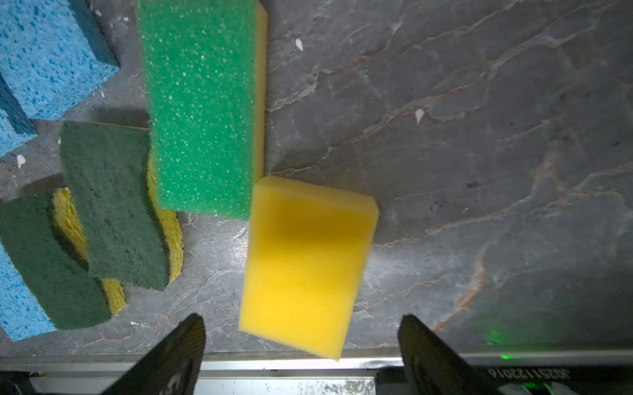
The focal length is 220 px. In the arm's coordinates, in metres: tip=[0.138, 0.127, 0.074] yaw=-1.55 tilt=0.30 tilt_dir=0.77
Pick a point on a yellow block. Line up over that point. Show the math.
Yellow block: pixel (313, 225)
Where the gripper would land: (314, 270)
Error right in the image ≈ 0.000 m
Error up in the image ≈ 0.027 m
Image right, in the arm's axes = (cos(yaw), sin(yaw)) = (cos(-1.55), sin(-1.55)) = (0.021, -1.000)
Image up, in the arm's axes = (-sin(yaw), cos(yaw)) = (1.000, 0.021)
Move = error right * image right + error up * image up = 0.000 * (0.021, -1.000) + 0.027 * (1.000, 0.021) = (0.027, 0.001) m
Goal = tip + move = (0.138, 0.127) + (0.027, 0.001) = (0.165, 0.128) m
Length of the move = sqrt(0.027^2 + 0.001^2) = 0.027 m
Lined up already (within 0.02 m)? 0.027 >= 0.02, so no
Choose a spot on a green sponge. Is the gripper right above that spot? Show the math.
Green sponge: pixel (104, 152)
Where the gripper would land: (314, 270)
Error right in the image ≈ -0.142 m
Error up in the image ≈ 0.063 m
Image right, in the arm's axes = (cos(yaw), sin(yaw)) = (cos(-1.55), sin(-1.55)) = (0.021, -1.000)
Image up, in the arm's axes = (-sin(yaw), cos(yaw)) = (1.000, 0.021)
Move = error right * image right + error up * image up = -0.142 * (0.021, -1.000) + 0.063 * (1.000, 0.021) = (0.060, 0.143) m
Goal = tip + move = (0.138, 0.127) + (0.060, 0.143) = (0.198, 0.270) m
Length of the move = sqrt(0.060^2 + 0.143^2) = 0.155 m
Lined up (within 0.02 m)? 0.155 >= 0.02, so no
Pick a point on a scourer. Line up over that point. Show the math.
Scourer: pixel (203, 39)
Where the gripper would land: (314, 270)
Error right in the image ≈ -0.061 m
Error up in the image ≈ 0.120 m
Image right, in the arm's axes = (cos(yaw), sin(yaw)) = (cos(-1.55), sin(-1.55)) = (0.021, -1.000)
Image up, in the arm's axes = (-sin(yaw), cos(yaw)) = (1.000, 0.021)
Move = error right * image right + error up * image up = -0.061 * (0.021, -1.000) + 0.120 * (1.000, 0.021) = (0.119, 0.064) m
Goal = tip + move = (0.138, 0.127) + (0.119, 0.064) = (0.257, 0.191) m
Length of the move = sqrt(0.119^2 + 0.064^2) = 0.135 m
Lined up already (within 0.02 m)? 0.135 >= 0.02, so no
